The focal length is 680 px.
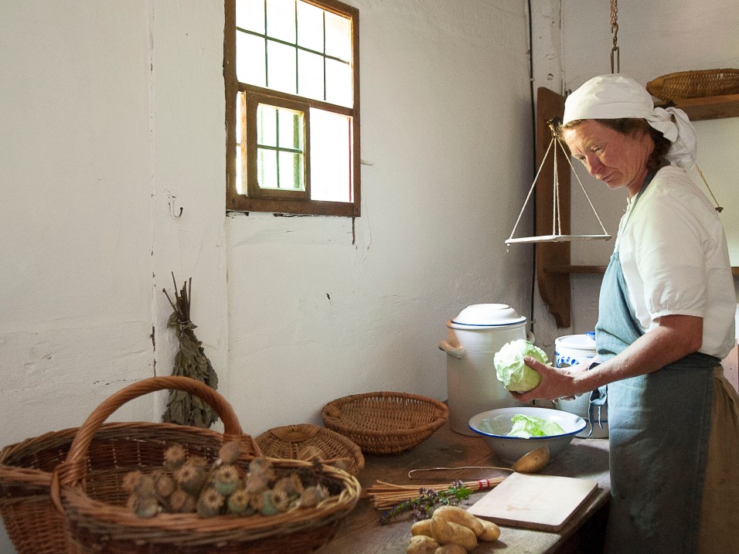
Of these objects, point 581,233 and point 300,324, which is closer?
point 300,324

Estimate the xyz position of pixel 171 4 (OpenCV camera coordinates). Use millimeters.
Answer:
(-580, -799, 1995)

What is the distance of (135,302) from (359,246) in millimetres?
980

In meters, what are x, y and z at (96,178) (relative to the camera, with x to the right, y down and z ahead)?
(-0.73, -0.26, 1.83)

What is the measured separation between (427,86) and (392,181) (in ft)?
1.65

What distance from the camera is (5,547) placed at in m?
1.68

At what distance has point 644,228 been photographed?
5.90 feet

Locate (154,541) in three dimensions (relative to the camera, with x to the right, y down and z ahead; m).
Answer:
(-0.36, 0.44, 1.13)

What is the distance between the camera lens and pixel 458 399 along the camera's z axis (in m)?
2.63

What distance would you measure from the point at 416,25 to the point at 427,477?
189 cm

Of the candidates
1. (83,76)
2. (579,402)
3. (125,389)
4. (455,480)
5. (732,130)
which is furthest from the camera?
(732,130)

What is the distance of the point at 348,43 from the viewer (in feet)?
8.60

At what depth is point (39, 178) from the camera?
172 cm

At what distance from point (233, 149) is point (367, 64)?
777 millimetres

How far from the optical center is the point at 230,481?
120 centimetres

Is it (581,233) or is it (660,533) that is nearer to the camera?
(660,533)

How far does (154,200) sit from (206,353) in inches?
19.3

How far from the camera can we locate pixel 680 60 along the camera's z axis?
339cm

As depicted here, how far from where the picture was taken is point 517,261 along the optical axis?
362 cm

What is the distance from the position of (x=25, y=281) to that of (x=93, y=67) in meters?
0.60

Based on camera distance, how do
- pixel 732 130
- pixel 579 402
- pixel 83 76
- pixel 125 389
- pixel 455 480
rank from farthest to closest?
pixel 732 130, pixel 579 402, pixel 455 480, pixel 83 76, pixel 125 389

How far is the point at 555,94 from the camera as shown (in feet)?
11.6

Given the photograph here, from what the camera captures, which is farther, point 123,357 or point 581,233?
point 581,233
